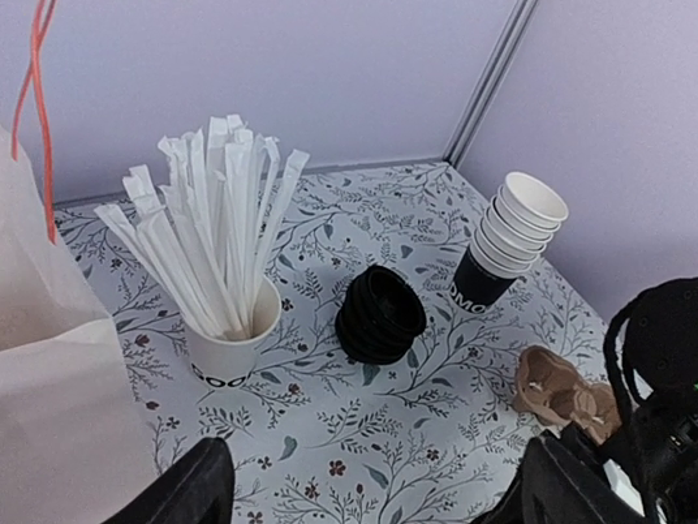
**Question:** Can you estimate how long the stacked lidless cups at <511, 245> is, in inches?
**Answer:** 8

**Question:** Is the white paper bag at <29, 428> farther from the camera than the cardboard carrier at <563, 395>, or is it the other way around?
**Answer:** cardboard carrier

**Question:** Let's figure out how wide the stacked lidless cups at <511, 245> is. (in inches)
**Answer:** 3

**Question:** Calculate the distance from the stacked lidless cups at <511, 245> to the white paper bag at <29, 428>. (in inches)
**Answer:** 19

